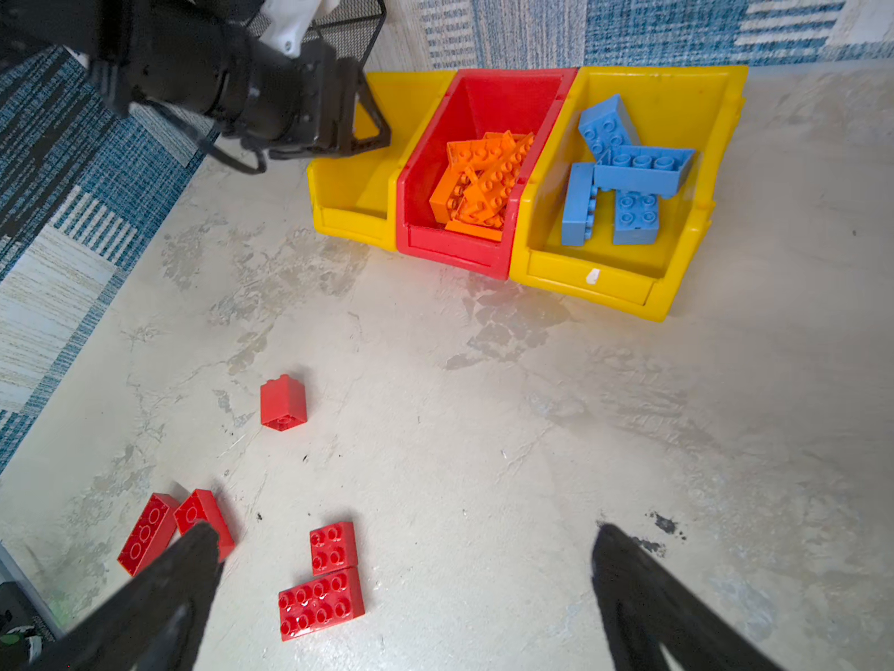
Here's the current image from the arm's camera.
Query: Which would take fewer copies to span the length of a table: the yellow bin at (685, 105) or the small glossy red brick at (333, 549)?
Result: the yellow bin
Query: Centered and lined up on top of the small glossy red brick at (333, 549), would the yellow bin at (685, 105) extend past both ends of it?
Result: yes
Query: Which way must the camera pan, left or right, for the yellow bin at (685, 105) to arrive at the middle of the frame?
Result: right
